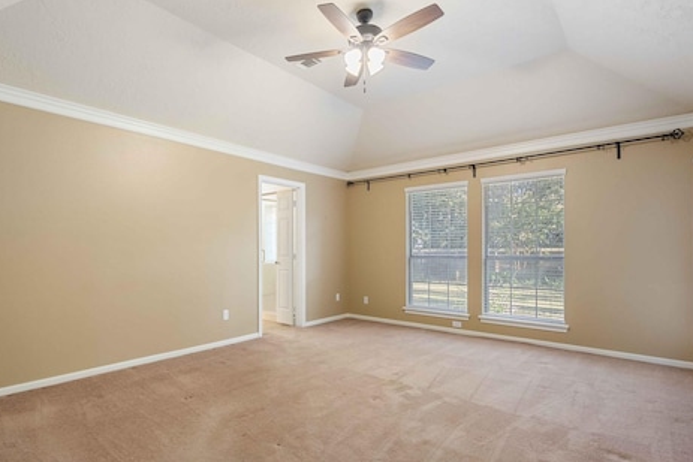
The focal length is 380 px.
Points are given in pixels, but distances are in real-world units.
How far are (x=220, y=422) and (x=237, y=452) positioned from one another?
447 millimetres

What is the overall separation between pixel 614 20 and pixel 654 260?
2664 mm

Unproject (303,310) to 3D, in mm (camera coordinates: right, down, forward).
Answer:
(-744, 1295, 6067)

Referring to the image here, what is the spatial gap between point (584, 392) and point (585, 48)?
312 cm

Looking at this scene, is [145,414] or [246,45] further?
[246,45]

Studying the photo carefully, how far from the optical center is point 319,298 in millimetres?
6368

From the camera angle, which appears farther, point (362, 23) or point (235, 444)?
point (362, 23)

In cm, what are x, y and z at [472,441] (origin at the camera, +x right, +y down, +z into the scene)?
(79, 138, 252)

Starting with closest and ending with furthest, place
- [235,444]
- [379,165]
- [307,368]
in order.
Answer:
1. [235,444]
2. [307,368]
3. [379,165]

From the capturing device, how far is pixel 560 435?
2675 millimetres

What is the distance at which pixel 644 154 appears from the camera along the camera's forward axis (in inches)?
185

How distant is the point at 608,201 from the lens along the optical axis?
4.84 m

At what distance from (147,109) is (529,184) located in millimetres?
4731

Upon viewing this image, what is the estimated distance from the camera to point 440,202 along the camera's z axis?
608cm

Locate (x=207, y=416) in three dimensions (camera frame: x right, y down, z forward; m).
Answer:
(-1.06, 1.40, 2.69)

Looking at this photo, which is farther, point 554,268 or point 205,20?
point 554,268

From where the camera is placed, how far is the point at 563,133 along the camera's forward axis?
200 inches

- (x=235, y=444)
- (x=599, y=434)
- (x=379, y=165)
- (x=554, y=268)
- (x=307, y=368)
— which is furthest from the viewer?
(x=379, y=165)

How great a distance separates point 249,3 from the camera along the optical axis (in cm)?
308

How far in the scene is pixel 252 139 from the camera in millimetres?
5056

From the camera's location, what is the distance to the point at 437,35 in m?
3.73

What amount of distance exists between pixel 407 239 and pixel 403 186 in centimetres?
87

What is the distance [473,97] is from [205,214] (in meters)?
3.55
